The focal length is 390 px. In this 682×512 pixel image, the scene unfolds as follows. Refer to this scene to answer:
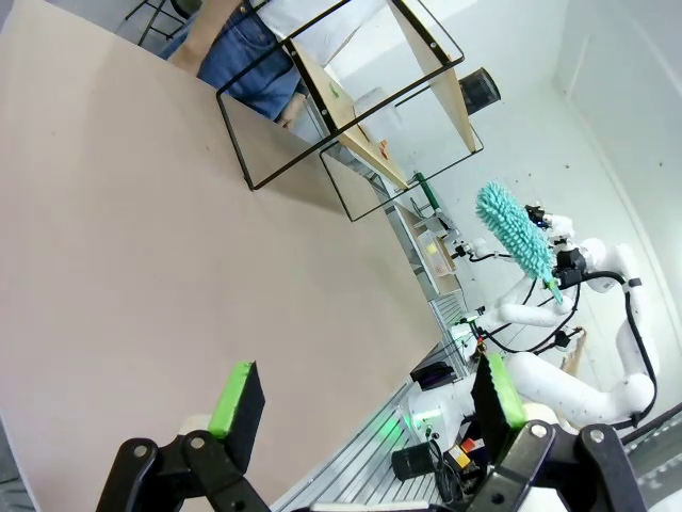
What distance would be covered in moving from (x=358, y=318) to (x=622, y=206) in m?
3.628

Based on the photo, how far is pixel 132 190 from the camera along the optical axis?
0.343 m

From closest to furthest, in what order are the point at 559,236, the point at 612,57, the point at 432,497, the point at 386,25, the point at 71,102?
1. the point at 71,102
2. the point at 432,497
3. the point at 559,236
4. the point at 386,25
5. the point at 612,57

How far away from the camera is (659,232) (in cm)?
263.0

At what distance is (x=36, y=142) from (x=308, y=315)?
0.405 meters

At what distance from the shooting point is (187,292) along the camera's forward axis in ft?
1.160

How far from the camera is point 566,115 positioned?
3265mm

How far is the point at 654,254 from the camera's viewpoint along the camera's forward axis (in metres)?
2.860

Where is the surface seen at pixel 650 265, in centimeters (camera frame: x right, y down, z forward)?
(299.1, 3.1, 287.9)

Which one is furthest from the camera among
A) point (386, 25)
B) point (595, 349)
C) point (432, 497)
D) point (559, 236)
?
point (595, 349)

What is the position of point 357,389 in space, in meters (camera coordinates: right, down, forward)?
(0.025, 0.192, 0.559)

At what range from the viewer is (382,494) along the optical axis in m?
0.716

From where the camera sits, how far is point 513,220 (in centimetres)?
83.4

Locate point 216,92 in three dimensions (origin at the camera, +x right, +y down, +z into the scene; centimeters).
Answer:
(-21.8, -29.7, 60.8)

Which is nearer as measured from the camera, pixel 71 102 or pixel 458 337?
pixel 71 102

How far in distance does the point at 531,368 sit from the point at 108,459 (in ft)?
3.166

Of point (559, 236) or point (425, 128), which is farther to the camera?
point (425, 128)

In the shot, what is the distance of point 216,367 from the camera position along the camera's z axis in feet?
1.120

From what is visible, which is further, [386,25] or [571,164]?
[571,164]

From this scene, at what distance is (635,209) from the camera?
291.8 cm

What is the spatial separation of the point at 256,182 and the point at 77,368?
424mm

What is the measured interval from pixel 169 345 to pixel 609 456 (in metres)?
0.317

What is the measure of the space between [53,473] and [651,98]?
10.261 feet
